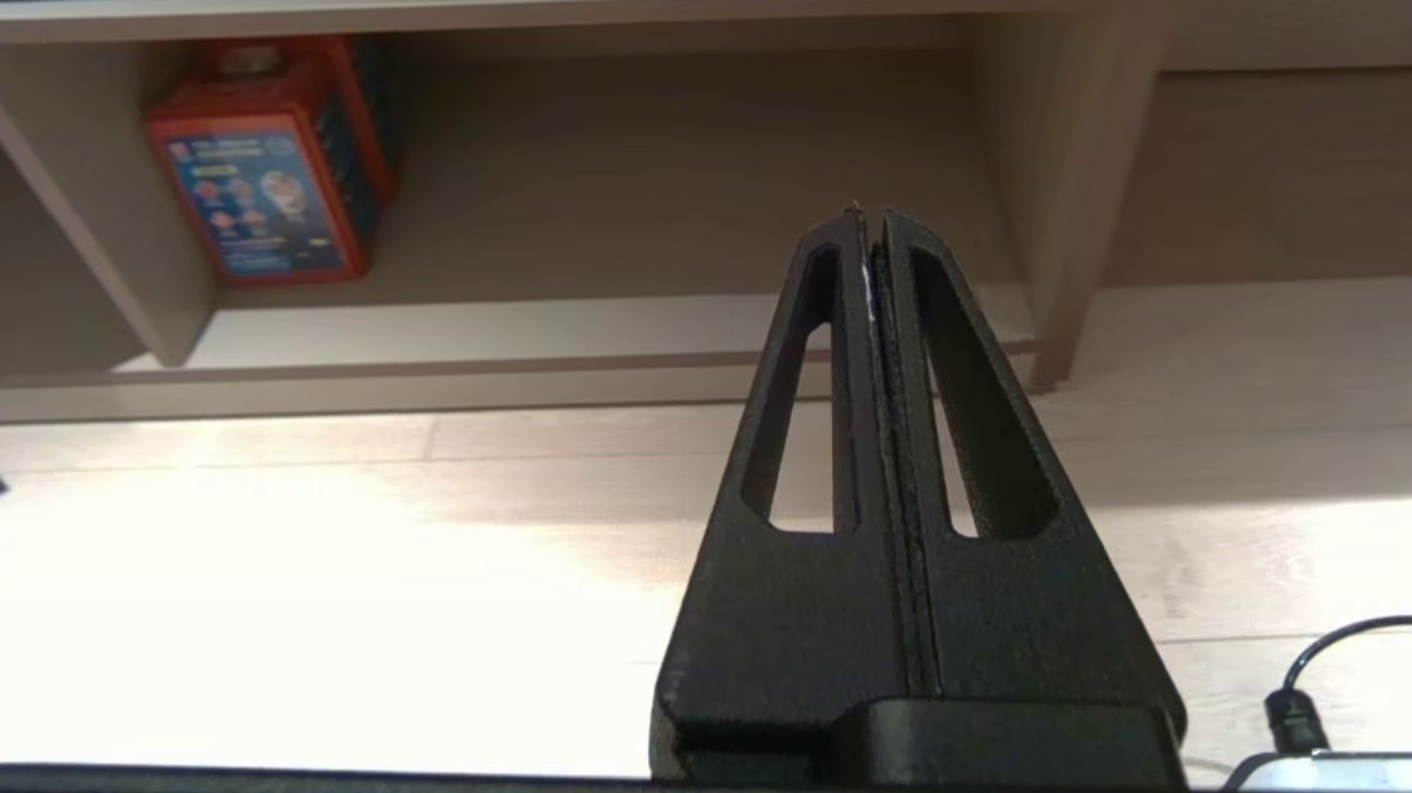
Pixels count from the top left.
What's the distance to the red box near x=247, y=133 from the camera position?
82.6 cm
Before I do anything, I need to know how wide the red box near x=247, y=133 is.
15.3 cm
